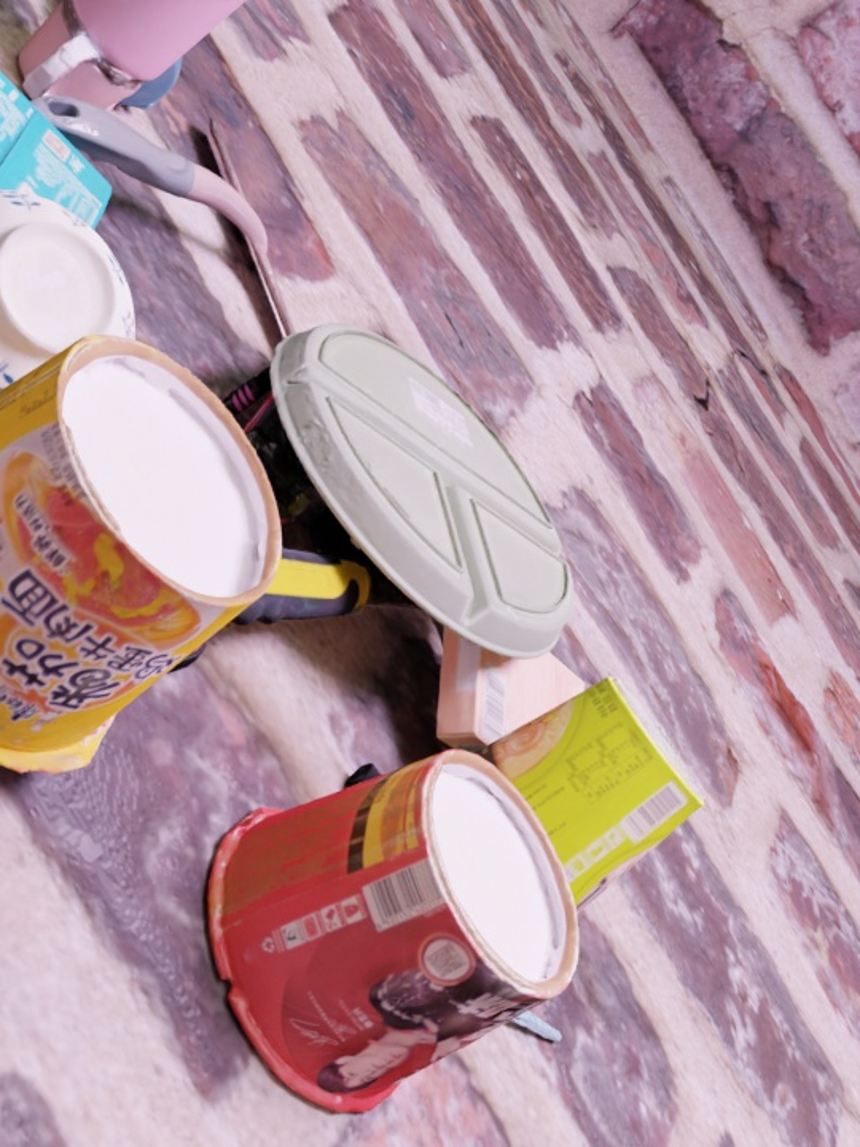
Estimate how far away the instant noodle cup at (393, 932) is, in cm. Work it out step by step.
Opposite edges: (232, 1012), (540, 823)
Real span ≈ 15.5 cm
Span in the image = √((540 − 232)² + (1012 − 823)²) = 361 px
Focal length ≈ 1460 px
Depth = focal length × real span / span in the image = 1460 × 15.5 / 361 = 62.7 cm
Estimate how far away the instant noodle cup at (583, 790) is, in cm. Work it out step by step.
Opposite edges: (554, 707), (641, 856)
Real span ≈ 8.9 cm
Span in the image = √((641 − 554)² + (856 − 707)²) = 173 px
Depth = focal length × real span / span in the image = 1460 × 8.9 / 173 = 75.1 cm
